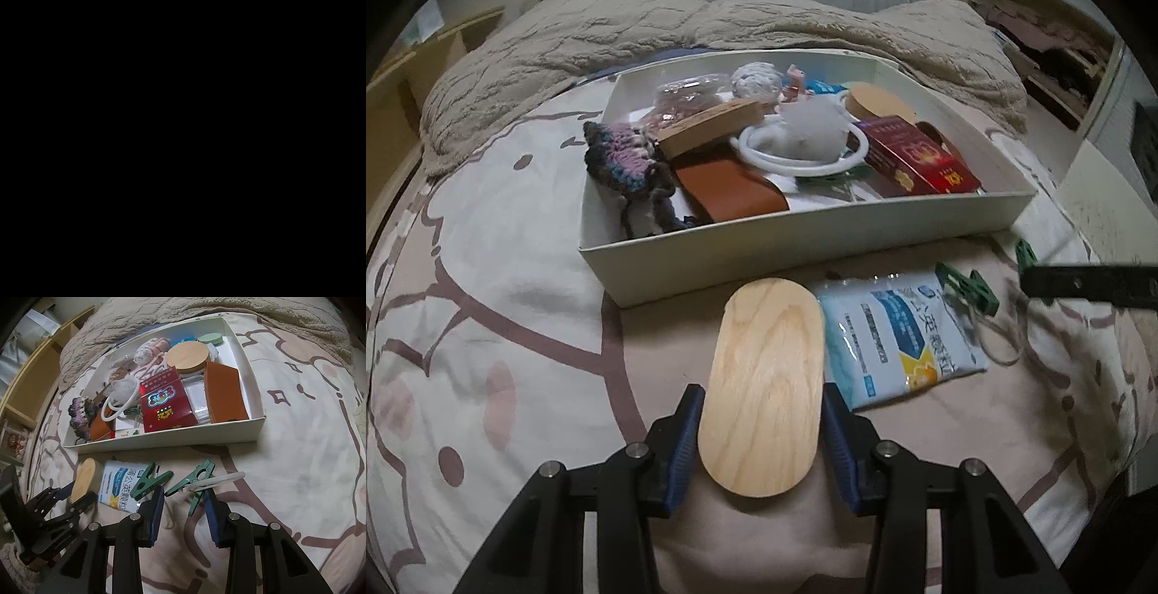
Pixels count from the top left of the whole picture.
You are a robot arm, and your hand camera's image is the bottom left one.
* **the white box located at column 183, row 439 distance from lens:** 13.9 centimeters.
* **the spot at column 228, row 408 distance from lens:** 14.2 centimeters.
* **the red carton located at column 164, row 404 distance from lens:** 14.4 centimeters.
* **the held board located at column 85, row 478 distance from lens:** 18.1 centimeters.
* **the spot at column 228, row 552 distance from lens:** 11.2 centimeters.
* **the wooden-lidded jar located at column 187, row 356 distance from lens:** 16.8 centimeters.
